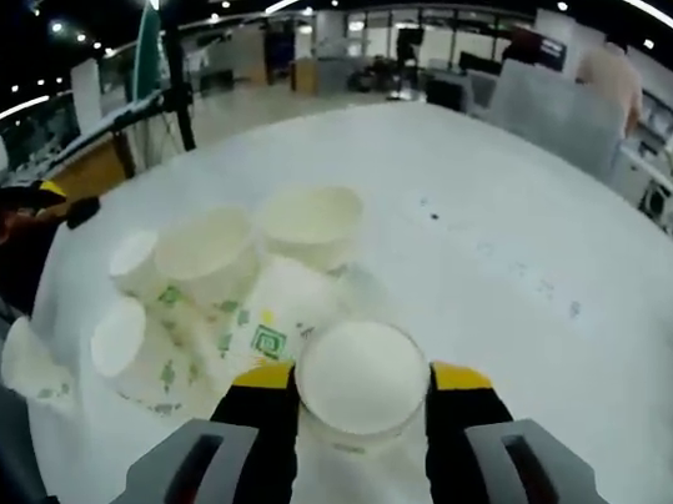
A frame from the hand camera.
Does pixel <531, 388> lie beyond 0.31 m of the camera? No.
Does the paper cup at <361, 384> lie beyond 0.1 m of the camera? No.
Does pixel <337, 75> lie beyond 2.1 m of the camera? Yes.
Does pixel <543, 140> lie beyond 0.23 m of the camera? Yes.
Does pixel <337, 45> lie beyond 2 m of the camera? Yes.
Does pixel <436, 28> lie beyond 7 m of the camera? No.
